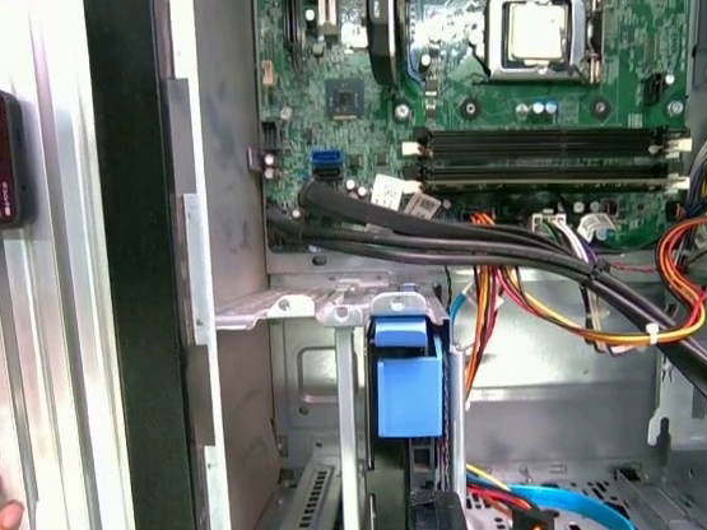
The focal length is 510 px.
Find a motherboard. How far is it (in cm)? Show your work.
Pixel: (516, 111)
Opposite edges: (261, 124), (684, 124)
Apparent size = 684 − 261 = 423 px
Real size ≈ 24.1 cm
Depth = focal length × real size ÷ apparent size = 510 × 24.1 ÷ 423 = 29.1 cm
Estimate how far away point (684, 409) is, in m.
0.268
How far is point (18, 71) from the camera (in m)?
0.296
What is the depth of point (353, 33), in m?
0.280
